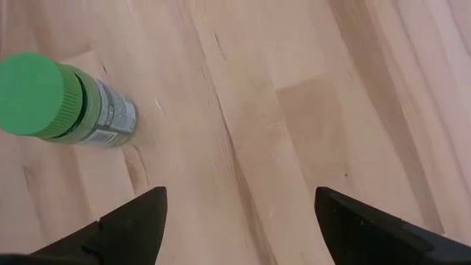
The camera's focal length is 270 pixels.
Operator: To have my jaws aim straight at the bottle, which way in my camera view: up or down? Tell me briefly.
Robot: Direction: up.
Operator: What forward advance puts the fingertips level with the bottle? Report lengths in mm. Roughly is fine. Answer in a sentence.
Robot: It's 36 millimeters.
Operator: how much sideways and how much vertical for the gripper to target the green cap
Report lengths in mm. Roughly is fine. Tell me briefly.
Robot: Just 103 millimeters left and 36 millimeters up.
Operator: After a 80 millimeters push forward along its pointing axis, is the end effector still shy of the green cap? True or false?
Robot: false
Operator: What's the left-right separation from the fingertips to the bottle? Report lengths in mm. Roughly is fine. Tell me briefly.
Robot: Looks like 94 millimeters left.
